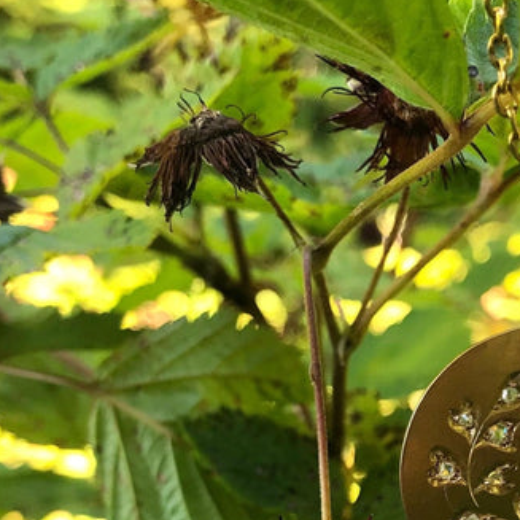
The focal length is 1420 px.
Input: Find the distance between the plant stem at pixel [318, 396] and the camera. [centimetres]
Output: 11.7 centimeters
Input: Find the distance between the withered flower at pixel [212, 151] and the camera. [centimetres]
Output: 12.3 centimeters
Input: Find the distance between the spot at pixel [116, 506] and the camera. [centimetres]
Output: 15.9 centimeters
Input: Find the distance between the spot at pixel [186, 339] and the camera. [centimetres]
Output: 15.8 centimeters
